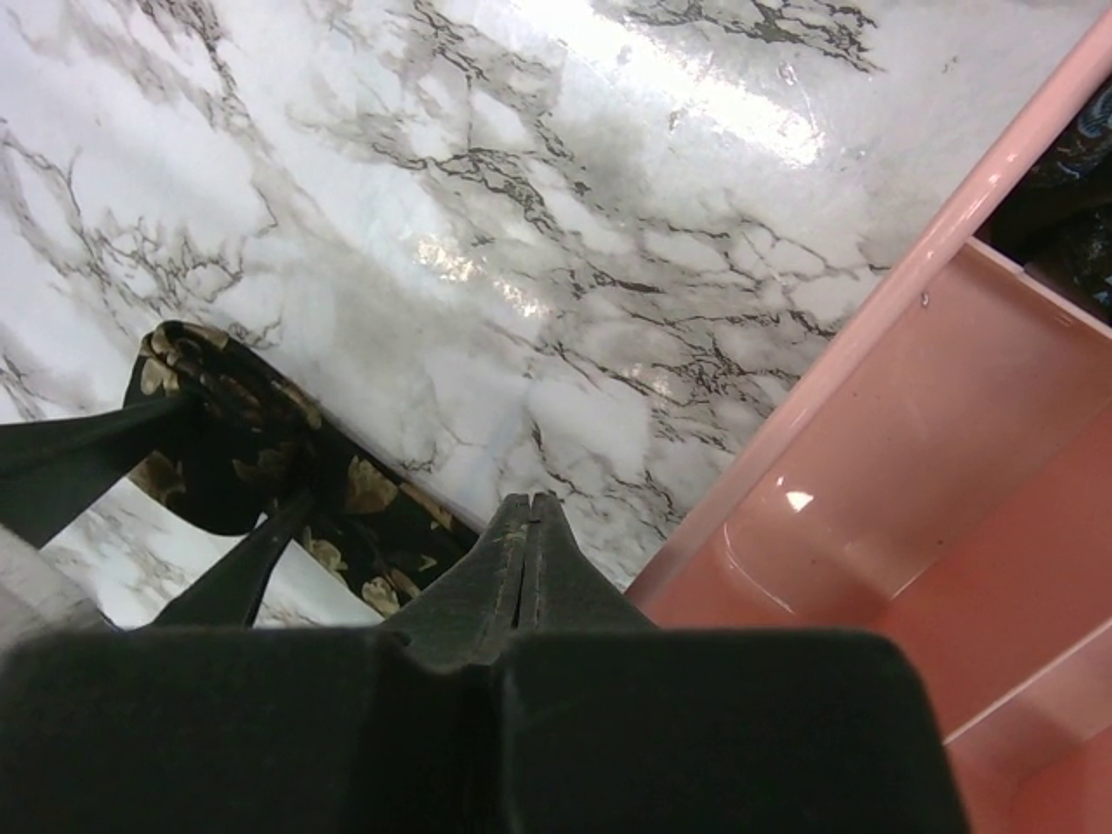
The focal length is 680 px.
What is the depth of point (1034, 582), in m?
0.144
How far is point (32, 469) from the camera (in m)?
0.181
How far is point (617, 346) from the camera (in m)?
0.204
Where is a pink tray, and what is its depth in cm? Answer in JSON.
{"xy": [921, 496], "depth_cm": 18.0}
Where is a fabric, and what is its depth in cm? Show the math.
Position in the image: (264, 443)
Endpoints: (234, 534), (326, 419)
Size in pixels = √((326 − 234)² + (534 − 419)²) = 147 px
Real size ≈ 5.3 cm
Distance = focal length × real size ÷ size in pixels = 680 × 5.3 ÷ 147 = 24.5 cm
